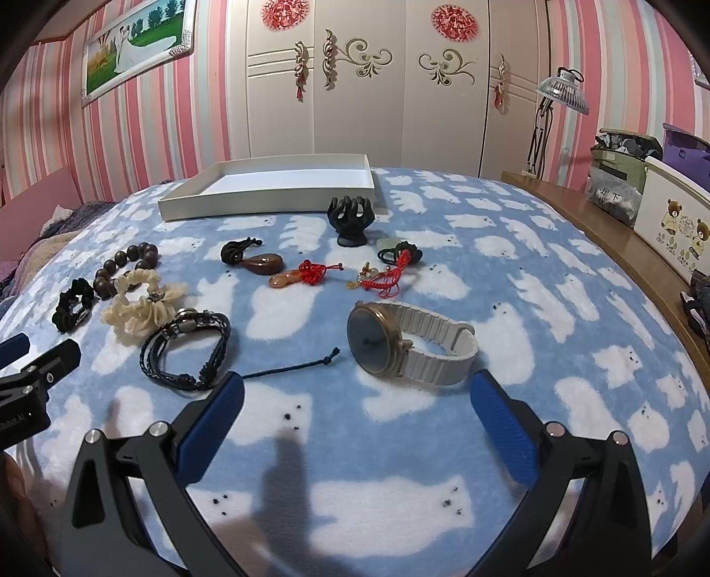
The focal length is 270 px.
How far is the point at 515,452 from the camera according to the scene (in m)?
0.07

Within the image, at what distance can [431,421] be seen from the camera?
5.25 inches

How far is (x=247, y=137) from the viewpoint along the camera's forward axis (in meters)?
1.07

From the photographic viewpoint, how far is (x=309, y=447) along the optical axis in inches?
4.71

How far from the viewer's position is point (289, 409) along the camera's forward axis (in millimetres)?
137

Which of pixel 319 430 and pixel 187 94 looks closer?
pixel 319 430

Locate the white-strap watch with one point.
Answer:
(408, 339)

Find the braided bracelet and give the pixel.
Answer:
[186, 350]

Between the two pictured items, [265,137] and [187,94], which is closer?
[265,137]

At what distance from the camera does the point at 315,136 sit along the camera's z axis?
1.09 m

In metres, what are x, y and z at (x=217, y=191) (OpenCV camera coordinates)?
(-0.258, -0.185, 0.436)

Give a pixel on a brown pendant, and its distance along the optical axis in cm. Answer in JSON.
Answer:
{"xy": [259, 261], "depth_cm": 23.7}

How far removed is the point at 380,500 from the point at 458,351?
0.11m

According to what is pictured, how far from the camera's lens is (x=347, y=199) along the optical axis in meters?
0.27

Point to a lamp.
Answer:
(559, 95)

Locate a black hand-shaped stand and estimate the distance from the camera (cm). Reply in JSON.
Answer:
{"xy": [351, 220], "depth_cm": 27.0}

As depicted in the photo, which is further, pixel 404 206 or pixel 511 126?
pixel 511 126

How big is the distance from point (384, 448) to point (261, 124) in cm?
133.1

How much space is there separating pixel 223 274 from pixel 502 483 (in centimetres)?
26.8

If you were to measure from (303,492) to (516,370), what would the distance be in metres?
0.15

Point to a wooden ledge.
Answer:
[621, 248]

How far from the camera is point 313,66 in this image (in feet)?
2.88

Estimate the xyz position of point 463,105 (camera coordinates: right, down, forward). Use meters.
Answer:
(0.499, -0.863, 0.982)
